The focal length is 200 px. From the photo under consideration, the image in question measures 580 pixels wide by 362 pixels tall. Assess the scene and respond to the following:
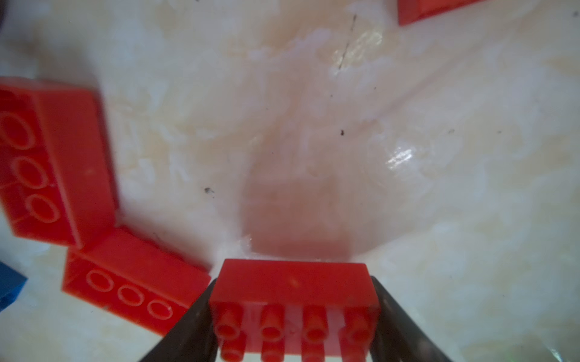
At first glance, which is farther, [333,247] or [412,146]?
[333,247]

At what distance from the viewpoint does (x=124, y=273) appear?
3.86 inches

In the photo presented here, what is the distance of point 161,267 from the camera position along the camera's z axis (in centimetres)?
10.9

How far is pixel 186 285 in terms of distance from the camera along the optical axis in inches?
4.26

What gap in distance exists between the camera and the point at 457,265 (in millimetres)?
106

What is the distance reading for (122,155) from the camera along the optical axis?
0.10 m

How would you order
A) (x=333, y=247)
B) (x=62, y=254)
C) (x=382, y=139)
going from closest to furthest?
(x=382, y=139) → (x=333, y=247) → (x=62, y=254)

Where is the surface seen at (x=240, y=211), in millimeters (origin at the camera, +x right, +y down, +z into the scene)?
(-27, 18, 105)

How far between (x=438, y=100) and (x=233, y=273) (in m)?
0.10

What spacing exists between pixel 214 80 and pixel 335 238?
0.09 meters

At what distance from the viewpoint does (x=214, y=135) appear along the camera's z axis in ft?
0.30

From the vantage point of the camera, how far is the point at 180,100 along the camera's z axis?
88mm

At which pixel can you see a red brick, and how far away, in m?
(293, 284), 0.078 m

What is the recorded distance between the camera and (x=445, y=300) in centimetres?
11.5

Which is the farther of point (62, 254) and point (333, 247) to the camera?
point (62, 254)

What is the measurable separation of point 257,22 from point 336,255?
10.7cm

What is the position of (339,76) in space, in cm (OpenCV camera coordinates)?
(1.8, -3.6, 7.9)

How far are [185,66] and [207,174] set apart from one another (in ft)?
0.15
